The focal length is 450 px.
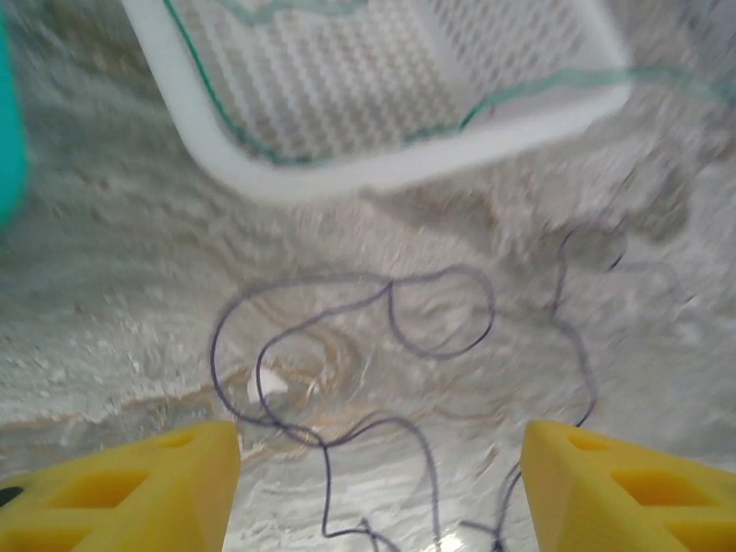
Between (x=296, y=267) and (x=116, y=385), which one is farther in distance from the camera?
(x=296, y=267)

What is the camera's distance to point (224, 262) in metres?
0.254

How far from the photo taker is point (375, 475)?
0.255 m

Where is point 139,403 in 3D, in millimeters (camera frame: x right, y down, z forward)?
(-115, 62, 220)

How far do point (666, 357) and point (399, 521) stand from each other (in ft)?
0.872

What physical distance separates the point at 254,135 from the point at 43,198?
0.116m

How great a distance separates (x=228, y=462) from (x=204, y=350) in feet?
0.528

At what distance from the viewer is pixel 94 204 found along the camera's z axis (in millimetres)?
235

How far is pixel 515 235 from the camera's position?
341 millimetres

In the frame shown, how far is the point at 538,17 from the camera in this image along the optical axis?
294mm

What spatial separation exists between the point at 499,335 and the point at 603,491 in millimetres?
255

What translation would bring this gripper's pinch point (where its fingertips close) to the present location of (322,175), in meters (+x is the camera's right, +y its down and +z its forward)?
(-0.021, -0.074, 0.079)

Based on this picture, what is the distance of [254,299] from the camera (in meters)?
0.255

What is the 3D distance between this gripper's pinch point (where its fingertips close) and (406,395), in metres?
0.186

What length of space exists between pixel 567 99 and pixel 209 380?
262 millimetres

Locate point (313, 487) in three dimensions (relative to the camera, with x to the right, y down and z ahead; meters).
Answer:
(-0.032, 0.113, 0.241)

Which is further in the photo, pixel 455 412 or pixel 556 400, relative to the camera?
pixel 556 400

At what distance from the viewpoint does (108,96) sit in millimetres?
252

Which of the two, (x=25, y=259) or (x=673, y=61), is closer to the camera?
(x=25, y=259)

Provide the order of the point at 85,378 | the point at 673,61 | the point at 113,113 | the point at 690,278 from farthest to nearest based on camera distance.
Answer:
the point at 673,61, the point at 690,278, the point at 113,113, the point at 85,378

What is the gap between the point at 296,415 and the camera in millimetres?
247

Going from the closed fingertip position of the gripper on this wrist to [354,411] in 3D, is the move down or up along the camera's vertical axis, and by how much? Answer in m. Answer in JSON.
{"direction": "down", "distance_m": 0.042}

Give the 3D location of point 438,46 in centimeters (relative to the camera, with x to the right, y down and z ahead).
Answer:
(5.0, -17.8, 34.6)

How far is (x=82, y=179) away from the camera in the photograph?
23.6 cm

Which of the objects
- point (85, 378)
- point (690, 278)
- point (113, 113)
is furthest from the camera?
point (690, 278)

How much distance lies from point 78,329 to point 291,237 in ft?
0.393

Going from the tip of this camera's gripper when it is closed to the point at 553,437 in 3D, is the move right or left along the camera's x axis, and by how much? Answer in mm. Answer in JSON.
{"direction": "right", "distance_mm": 31}
